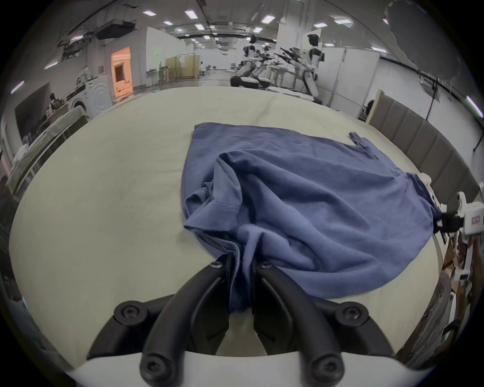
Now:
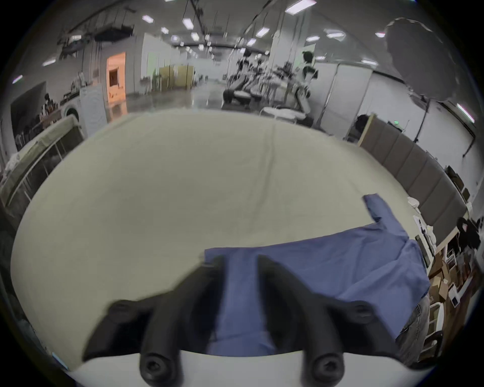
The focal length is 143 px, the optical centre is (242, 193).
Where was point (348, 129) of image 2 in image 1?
[357, 112]
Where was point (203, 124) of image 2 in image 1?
[202, 93]
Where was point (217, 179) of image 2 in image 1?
[203, 120]
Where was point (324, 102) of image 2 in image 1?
[332, 86]
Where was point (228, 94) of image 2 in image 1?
[235, 80]
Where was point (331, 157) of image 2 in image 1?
[333, 121]
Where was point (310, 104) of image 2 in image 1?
[318, 87]
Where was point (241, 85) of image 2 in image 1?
[248, 72]
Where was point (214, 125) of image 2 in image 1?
[212, 93]
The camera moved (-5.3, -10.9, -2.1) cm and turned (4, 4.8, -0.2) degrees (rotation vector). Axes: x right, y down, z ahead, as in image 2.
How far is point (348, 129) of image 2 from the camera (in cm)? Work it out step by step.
Same point in image 1: (357, 112)
Lens distortion: too large to triangulate
Depth by eye ≈ 204.0 cm
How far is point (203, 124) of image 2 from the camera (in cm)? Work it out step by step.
Same point in image 1: (202, 93)
Lens distortion: too large to triangulate
Depth by eye ≈ 54.6 cm
